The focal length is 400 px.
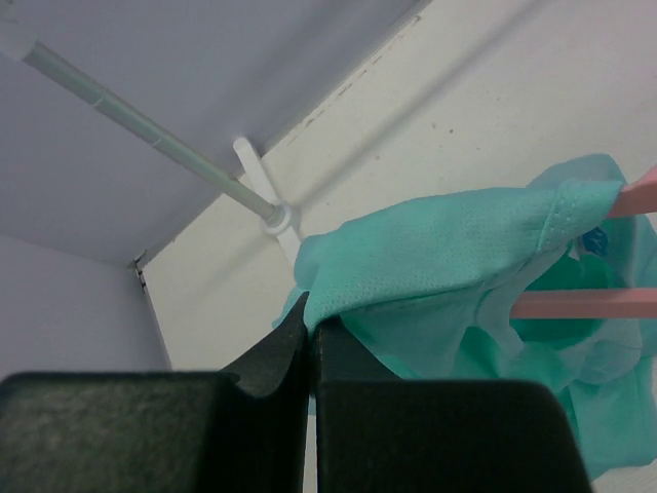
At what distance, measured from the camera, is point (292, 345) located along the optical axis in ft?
0.30

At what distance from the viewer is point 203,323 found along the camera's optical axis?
0.65 metres

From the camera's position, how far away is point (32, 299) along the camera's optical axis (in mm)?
589

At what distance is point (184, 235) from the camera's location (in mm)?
734

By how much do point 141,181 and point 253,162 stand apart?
0.631 ft

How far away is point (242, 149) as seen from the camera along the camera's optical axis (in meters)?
0.69

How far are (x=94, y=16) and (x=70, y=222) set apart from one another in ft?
1.11

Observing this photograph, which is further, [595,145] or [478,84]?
[478,84]

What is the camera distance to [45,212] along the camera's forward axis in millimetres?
630

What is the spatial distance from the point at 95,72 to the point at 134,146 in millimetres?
124

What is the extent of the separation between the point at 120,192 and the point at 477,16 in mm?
625

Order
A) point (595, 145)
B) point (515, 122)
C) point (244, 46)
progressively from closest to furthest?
point (595, 145) < point (515, 122) < point (244, 46)

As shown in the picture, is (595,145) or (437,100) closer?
(595,145)

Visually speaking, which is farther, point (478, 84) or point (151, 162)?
point (151, 162)

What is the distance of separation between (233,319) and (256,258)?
103 mm

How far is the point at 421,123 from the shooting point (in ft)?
1.87

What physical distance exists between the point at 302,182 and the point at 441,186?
22.5cm

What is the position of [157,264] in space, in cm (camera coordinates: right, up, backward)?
(-33.3, -2.8, -74.8)

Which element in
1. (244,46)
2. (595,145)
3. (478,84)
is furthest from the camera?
(244,46)

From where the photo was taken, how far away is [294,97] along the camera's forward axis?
688 millimetres

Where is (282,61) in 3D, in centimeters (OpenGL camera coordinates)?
(-8.3, 29.9, -63.1)

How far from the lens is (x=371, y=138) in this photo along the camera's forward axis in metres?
0.60

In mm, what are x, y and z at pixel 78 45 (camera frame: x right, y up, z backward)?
(-318, 253, -490)
